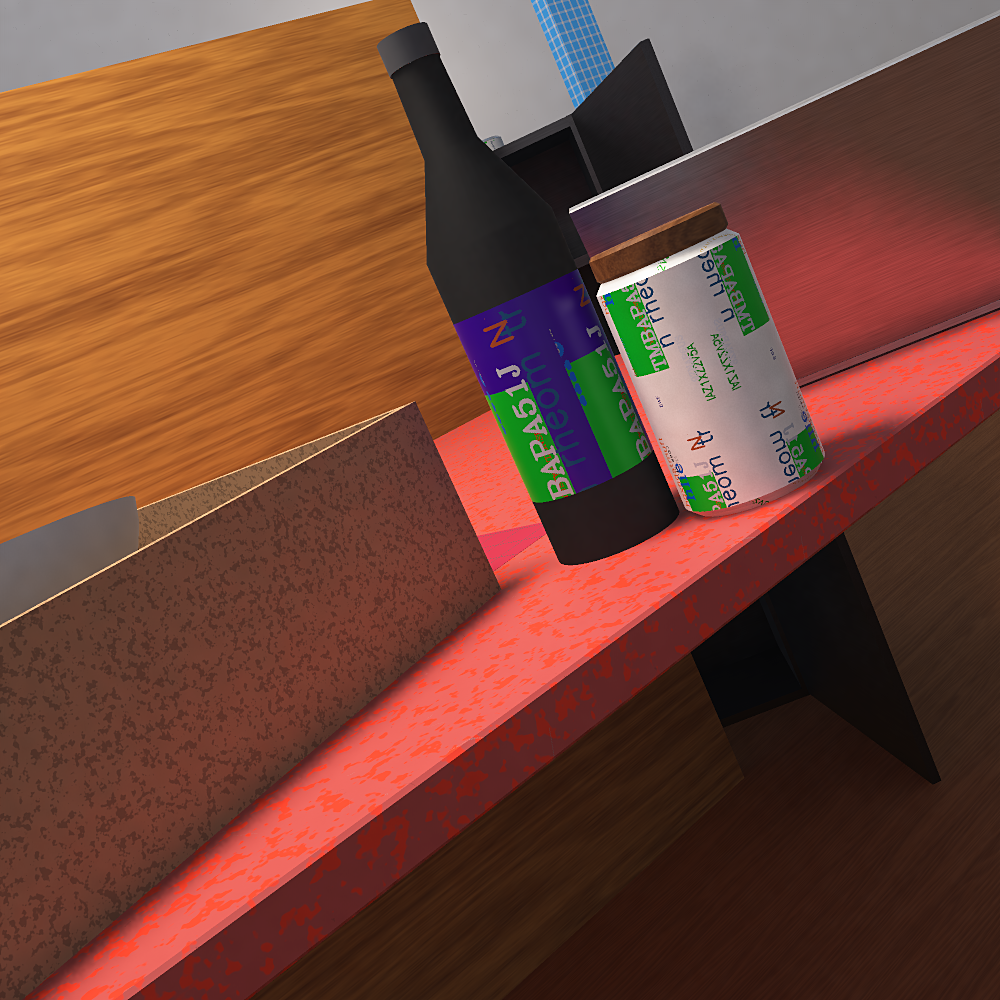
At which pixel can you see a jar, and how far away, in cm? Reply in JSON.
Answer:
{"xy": [708, 364], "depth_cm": 56.9}

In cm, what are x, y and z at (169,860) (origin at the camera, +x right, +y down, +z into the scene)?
(-13.4, 14.6, 45.6)

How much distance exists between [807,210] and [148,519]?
0.502 meters

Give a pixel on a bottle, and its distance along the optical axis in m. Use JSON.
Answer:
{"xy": [528, 326], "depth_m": 0.595}

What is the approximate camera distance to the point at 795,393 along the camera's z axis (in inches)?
23.23

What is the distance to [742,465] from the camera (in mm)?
580

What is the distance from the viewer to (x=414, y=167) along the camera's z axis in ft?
5.228

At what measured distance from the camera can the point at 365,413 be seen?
1516 mm

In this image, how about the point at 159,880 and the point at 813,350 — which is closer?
the point at 159,880

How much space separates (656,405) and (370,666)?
20.1 centimetres

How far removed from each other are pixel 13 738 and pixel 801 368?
60.0cm

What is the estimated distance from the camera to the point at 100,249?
1.340 metres

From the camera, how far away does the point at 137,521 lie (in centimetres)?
59.6

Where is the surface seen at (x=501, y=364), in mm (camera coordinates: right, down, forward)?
(1, -73, 606)

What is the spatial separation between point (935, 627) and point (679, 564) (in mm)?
1679

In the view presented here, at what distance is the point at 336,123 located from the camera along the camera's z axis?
1.531m

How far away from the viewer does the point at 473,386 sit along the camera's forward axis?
5.303 feet

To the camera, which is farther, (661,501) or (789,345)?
(789,345)

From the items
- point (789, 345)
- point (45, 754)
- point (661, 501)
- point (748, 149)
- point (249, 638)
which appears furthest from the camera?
point (789, 345)
